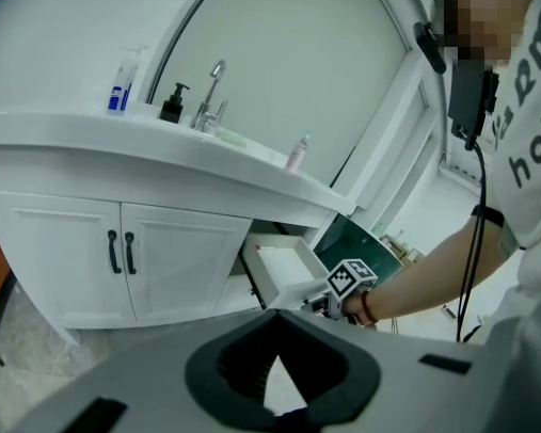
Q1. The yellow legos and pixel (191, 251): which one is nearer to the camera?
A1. Not in this picture

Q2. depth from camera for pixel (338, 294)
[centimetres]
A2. About 28.2 centimetres

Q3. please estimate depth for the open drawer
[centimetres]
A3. About 53.3 centimetres

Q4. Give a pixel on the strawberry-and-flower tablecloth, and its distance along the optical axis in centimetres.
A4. Strawberry-and-flower tablecloth not visible

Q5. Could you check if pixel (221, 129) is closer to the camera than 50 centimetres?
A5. No

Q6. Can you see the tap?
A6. Yes

